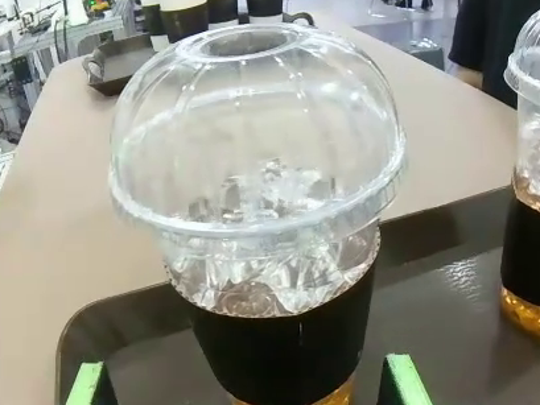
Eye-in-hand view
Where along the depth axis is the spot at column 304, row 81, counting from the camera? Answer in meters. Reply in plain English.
Looking through the camera, the spot at column 304, row 81 is about 0.128m away.
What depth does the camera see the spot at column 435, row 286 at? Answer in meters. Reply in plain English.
The distance from the camera to the spot at column 435, row 286 is 0.289m.
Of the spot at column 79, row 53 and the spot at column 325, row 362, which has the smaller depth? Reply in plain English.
The nearer to the camera, of the spot at column 79, row 53 and the spot at column 325, row 362, is the spot at column 325, row 362.
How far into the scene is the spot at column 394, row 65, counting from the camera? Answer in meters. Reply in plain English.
The estimated depth of the spot at column 394, row 65 from the camera is 0.671m.
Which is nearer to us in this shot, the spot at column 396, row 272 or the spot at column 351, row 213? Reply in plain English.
Of the spot at column 396, row 272 and the spot at column 351, row 213, the one in front from the camera's view is the spot at column 351, row 213.
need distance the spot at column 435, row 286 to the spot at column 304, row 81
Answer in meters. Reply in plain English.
The spot at column 435, row 286 and the spot at column 304, row 81 are 0.206m apart.
